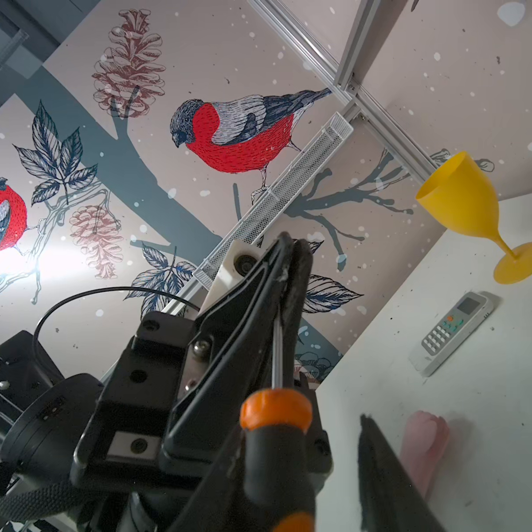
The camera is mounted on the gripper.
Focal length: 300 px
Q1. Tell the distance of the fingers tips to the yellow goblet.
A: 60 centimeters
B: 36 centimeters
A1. B: 36 centimeters

